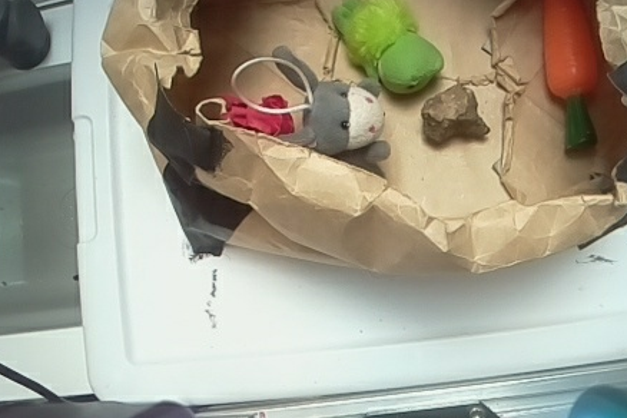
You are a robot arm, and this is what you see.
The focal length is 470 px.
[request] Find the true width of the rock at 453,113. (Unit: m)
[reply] 0.034m
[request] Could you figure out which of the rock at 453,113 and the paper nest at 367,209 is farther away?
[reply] the rock
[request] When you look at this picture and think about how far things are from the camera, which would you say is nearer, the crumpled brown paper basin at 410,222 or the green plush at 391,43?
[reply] the crumpled brown paper basin
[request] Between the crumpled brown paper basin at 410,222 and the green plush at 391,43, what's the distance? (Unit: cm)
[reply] 15.9cm
